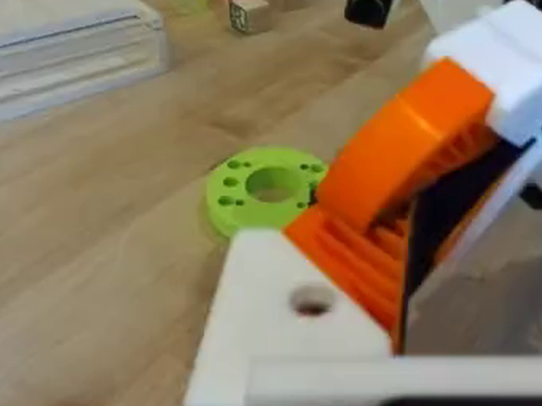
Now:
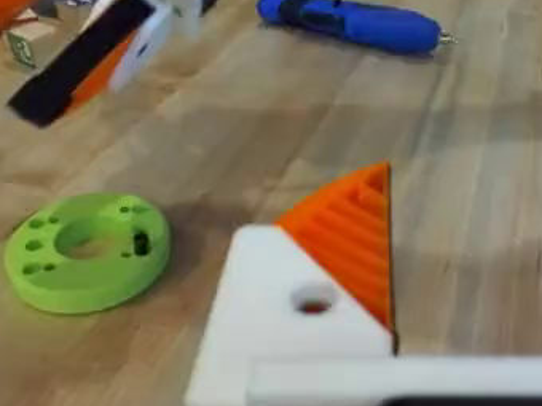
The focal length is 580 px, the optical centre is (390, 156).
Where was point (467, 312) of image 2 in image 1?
out of view
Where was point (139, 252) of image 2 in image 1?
[310, 204]
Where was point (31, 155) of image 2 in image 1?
[234, 107]
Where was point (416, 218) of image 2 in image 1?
out of view
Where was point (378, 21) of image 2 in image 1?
out of view
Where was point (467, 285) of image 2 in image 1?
out of view
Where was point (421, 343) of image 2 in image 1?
out of view
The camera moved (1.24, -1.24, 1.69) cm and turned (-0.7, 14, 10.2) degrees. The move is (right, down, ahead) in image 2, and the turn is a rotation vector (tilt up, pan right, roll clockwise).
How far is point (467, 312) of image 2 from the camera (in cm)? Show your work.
In image 1: out of view, so can't triangulate
Depth by eye ≈ 36.0 cm
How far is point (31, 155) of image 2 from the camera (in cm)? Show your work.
In image 1: (234, 107)
Lens distortion: small
With the camera's turn undone = (234, 107) rotated by (0.7, -14, -10.2) degrees = (60, 139)
Disparity in x = 60 − 31 = 29 px
Pixels from centre = 60 − 390 = -330 px
Depth = (focal length × move right − pixels from centre × move ahead) ÷ disparity = (580 × 1.24 − (-330) × 1.69) ÷ 29 = (719.2 − (-557.7)) ÷ 29 = 1276.9 ÷ 29 = 44.0 cm
